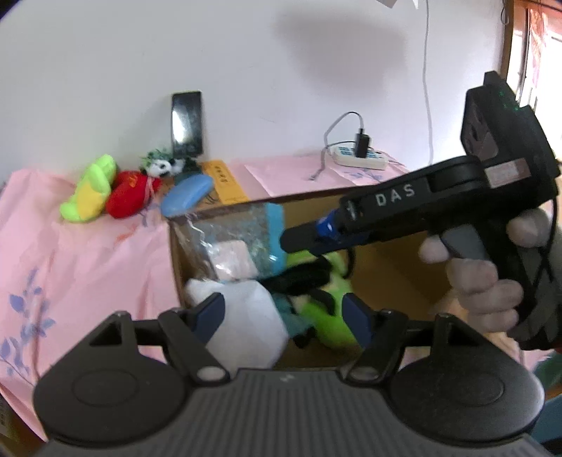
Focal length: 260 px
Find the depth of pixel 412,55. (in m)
about 0.703 metres

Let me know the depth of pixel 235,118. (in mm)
about 618 millimetres

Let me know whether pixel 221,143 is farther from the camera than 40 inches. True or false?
false

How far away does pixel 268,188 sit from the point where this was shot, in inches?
about 22.7 inches

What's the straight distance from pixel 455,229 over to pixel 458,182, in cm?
about 5.0 centimetres

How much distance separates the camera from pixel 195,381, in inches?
about 2.2 inches

